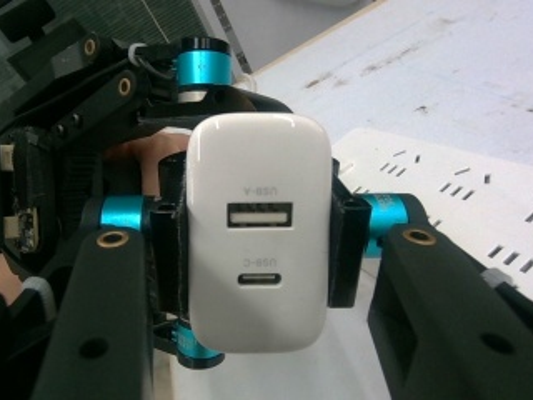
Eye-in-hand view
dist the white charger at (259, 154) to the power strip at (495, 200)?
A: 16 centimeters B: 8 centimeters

A

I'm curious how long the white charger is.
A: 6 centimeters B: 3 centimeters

A

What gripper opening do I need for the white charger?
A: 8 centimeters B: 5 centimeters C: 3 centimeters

C

